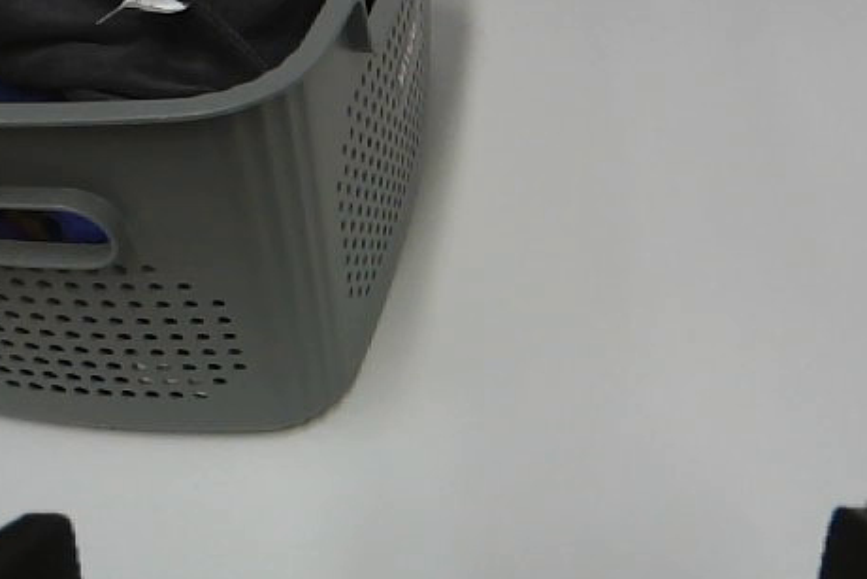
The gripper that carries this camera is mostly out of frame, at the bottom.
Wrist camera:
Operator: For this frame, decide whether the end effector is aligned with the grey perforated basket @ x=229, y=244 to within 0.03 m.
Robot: no
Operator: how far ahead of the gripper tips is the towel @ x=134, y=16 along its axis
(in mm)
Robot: 346
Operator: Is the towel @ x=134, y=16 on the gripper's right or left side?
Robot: left
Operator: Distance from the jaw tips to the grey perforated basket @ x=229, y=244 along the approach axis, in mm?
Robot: 212
